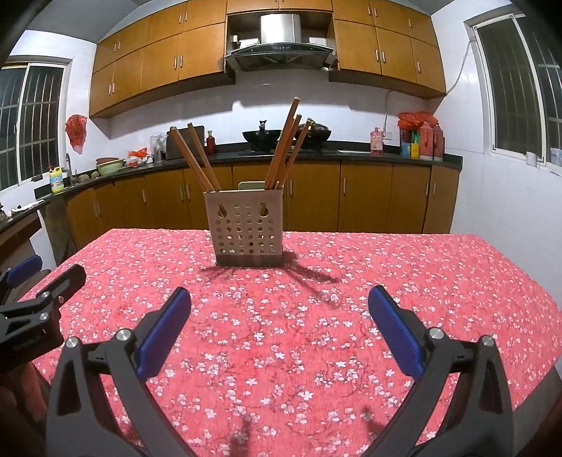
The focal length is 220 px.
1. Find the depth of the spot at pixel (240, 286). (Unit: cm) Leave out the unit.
33.5
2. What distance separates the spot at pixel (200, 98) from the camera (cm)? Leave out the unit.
173.0
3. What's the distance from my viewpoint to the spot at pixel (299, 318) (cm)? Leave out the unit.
26.9
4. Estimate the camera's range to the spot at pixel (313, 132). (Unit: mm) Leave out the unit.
1516
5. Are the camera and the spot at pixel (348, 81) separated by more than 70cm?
yep
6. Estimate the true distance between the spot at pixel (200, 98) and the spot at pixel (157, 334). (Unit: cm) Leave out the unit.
224.6
